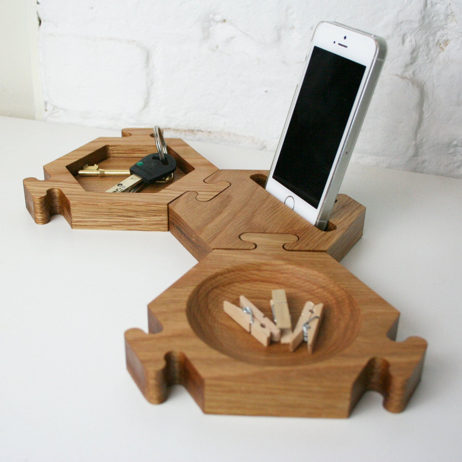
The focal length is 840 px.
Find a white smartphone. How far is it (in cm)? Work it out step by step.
Position in the image: (324, 119)
Edge pixels: (296, 212), (354, 29)
Size in the image = sqrt((354 - 296)**2 + (212 - 29)**2) = 192 px
True size ~ 10.7 cm
Distance = focal length * true size / size in the image = 840 * 10.7 / 192 = 46.8 cm
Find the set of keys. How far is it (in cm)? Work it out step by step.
Position in the image: (141, 168)
Edge pixels: (79, 174), (173, 158)
Size in the image = sqrt((173 - 79)**2 + (174 - 158)**2) = 95 px
True size ~ 6.0 cm
Distance = focal length * true size / size in the image = 840 * 6.0 / 95 = 53.1 cm
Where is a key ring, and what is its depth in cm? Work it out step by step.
Position in the image: (160, 144)
Edge pixels: (156, 125), (165, 164)
Size in the image = sqrt((165 - 156)**2 + (164 - 125)**2) = 40 px
True size ~ 2.6 cm
Distance = focal length * true size / size in the image = 840 * 2.6 / 40 = 54.6 cm
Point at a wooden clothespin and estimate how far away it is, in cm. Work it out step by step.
Position in the image: (281, 314)
Edge pixels: (276, 289), (287, 342)
Size in the image = sqrt((287 - 276)**2 + (342 - 289)**2) = 54 px
True size ~ 2.7 cm
Distance = focal length * true size / size in the image = 840 * 2.7 / 54 = 42.0 cm
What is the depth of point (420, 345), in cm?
38.7
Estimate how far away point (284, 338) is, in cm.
39.9
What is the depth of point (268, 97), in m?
0.598
